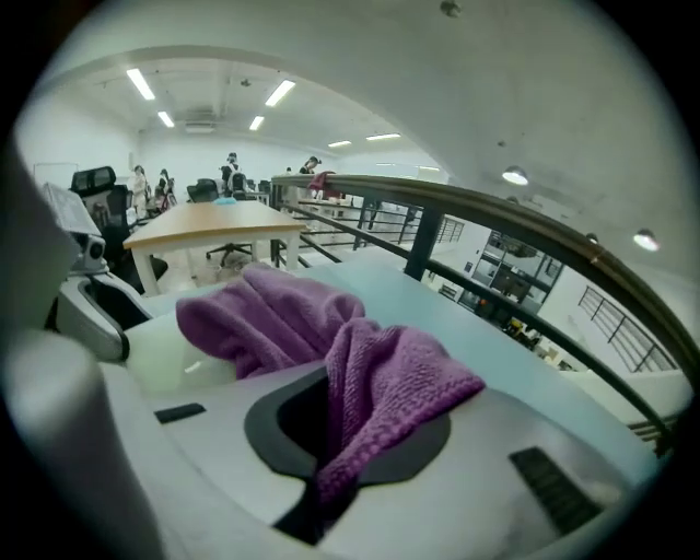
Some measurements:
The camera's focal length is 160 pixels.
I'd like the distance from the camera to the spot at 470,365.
183 mm.

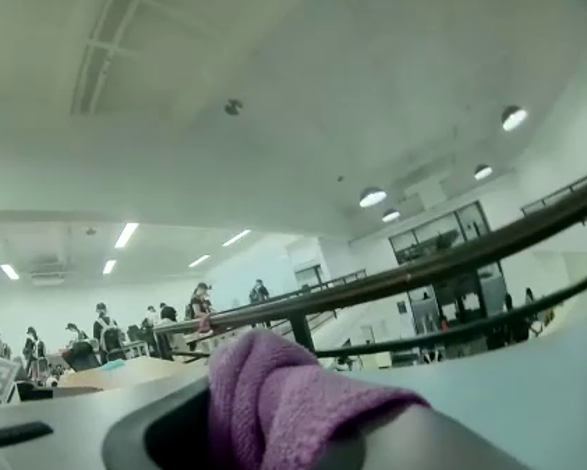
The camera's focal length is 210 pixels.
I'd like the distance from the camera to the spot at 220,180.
2682 mm.

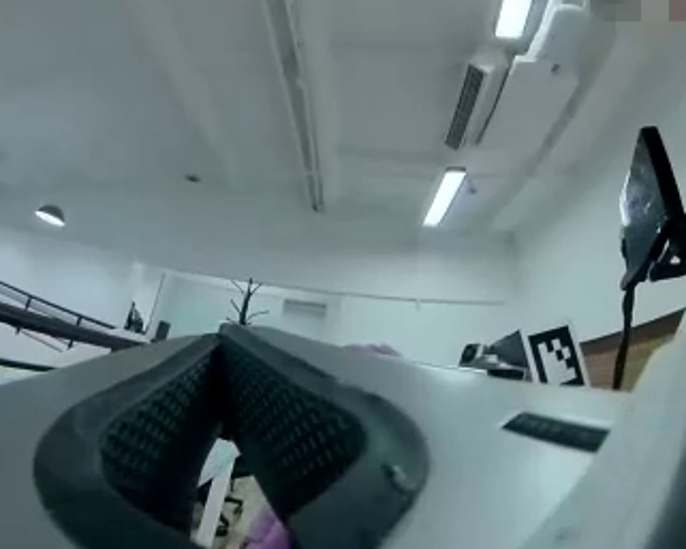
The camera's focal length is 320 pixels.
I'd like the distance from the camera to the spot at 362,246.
4472 mm.

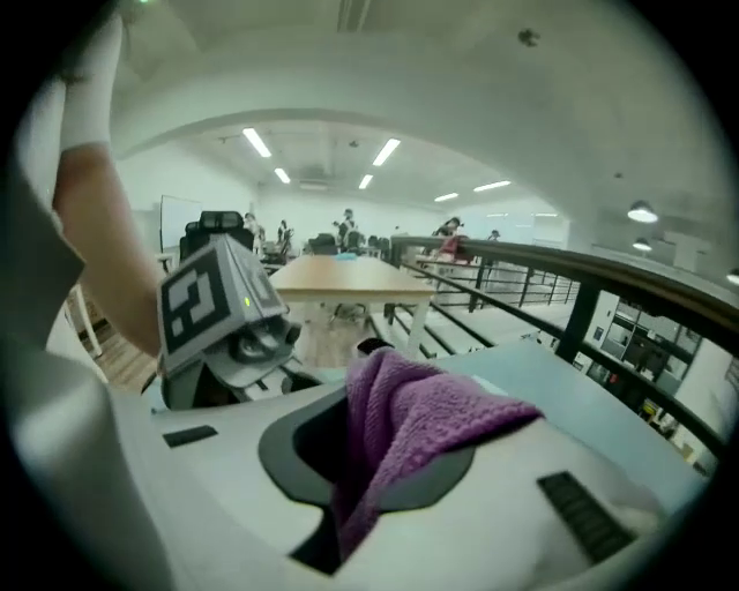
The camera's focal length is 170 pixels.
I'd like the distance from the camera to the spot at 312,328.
1828 mm.

